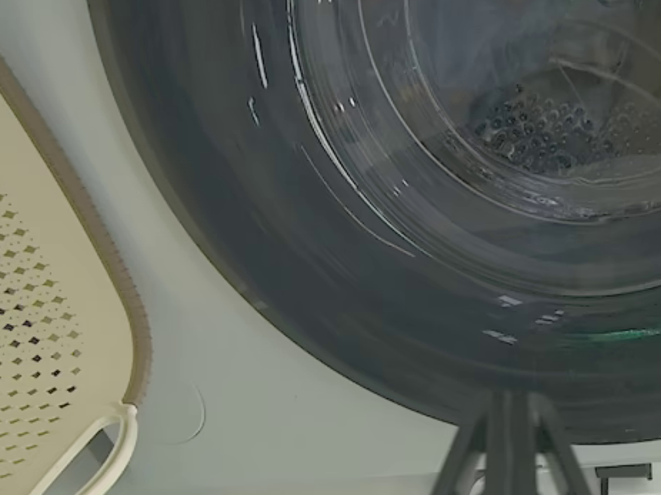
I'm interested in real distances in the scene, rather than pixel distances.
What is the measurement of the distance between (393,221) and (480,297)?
6.7 cm

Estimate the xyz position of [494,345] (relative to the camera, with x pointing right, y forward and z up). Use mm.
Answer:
(95, 397, -57)

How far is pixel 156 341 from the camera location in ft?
1.616

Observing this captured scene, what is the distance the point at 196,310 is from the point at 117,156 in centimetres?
10.2

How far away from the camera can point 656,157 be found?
1.218 feet

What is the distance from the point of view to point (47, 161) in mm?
420

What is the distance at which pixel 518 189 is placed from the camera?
1.319 ft

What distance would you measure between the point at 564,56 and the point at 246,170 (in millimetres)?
181

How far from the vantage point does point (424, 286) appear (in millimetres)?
411

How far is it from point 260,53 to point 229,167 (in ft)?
0.202

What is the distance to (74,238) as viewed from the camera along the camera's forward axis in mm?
438

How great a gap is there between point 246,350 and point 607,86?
0.898 feet

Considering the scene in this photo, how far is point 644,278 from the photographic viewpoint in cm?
38.0

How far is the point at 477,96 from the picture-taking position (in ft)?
1.274

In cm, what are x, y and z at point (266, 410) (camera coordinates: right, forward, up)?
(-4.2, 48.8, -11.1)

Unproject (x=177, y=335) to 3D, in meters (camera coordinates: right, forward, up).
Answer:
(-0.096, 0.483, -0.059)

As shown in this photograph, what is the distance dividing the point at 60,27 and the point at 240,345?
200 mm

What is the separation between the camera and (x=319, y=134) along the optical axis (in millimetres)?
393
